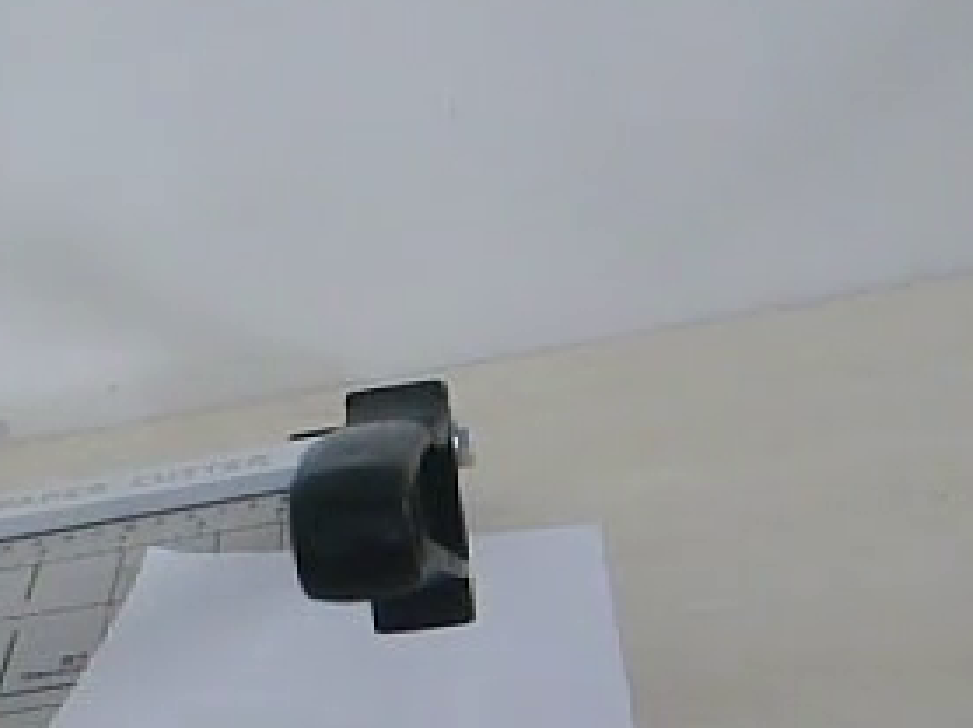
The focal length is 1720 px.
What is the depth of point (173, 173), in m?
0.650
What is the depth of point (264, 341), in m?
0.689
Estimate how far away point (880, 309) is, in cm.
65.1
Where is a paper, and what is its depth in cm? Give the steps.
Location: (225, 677)
Edge pixels: (86, 672), (617, 641)
Size in pixels = √((617 - 86)² + (672 - 641)²) = 532 px
Actual size ≈ 14.5 cm
Distance = focal length × actual size / size in pixels = 1720 × 14.5 / 532 = 46.9 cm
